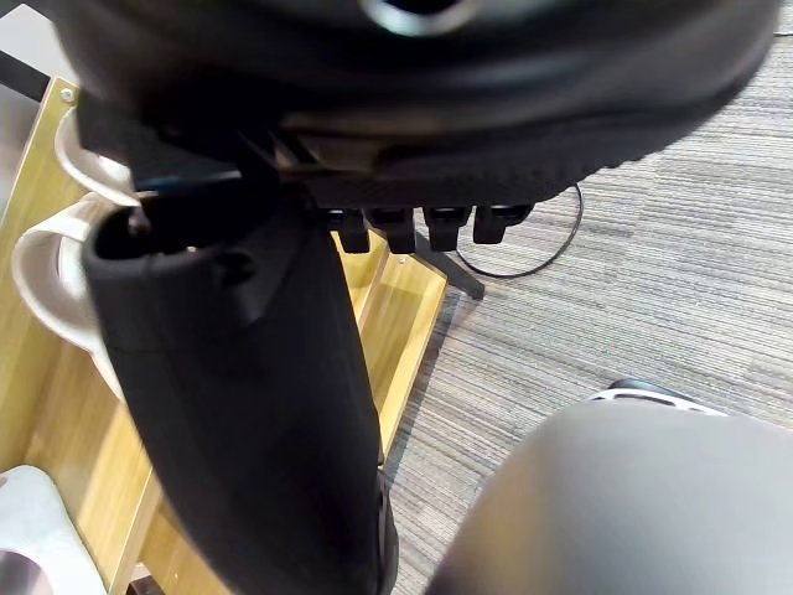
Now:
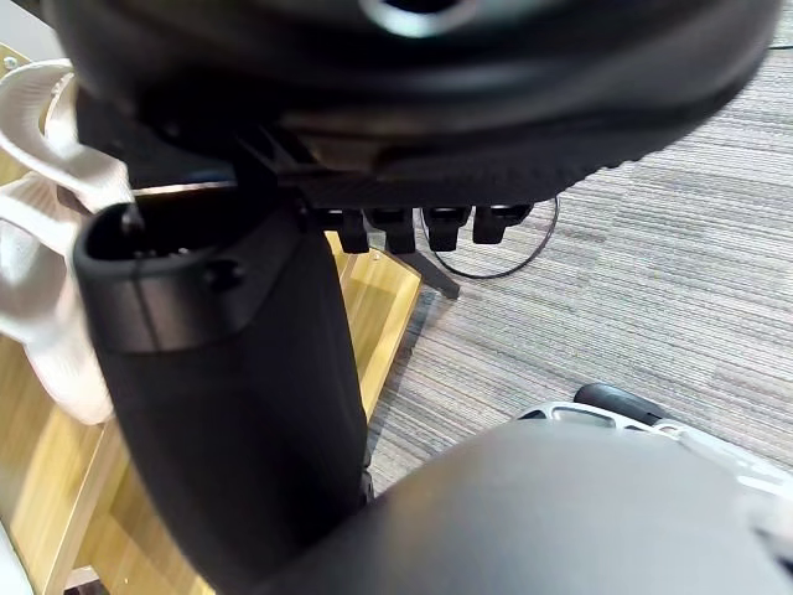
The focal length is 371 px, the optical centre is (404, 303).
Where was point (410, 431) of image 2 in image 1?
[440, 431]
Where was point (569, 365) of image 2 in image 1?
[599, 361]
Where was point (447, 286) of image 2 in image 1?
[473, 287]
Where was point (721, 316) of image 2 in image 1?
[756, 308]
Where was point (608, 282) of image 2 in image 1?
[637, 276]
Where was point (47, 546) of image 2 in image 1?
[113, 539]
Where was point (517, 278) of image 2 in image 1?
[542, 276]
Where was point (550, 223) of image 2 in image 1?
[575, 220]
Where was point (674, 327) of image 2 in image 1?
[707, 320]
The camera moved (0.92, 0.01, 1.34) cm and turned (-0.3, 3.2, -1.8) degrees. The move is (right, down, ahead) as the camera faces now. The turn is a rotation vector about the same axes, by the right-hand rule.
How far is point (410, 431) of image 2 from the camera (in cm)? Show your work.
In image 1: (440, 431)
Lens distortion: small
Without the rotation = (440, 431) rotated by (0.3, -3.2, 1.8) degrees = (415, 429)
Parallax in x = 415 − 410 = 5 px, too small to triangulate
Estimated depth ≈ 61.0 cm
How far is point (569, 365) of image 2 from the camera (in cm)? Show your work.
In image 1: (599, 361)
Lens distortion: small
Without the rotation = (599, 361) rotated by (0.3, -3.2, 1.8) degrees = (571, 363)
Parallax in x = 571 − 569 = 2 px, too small to triangulate
Estimated depth ≈ 52.9 cm
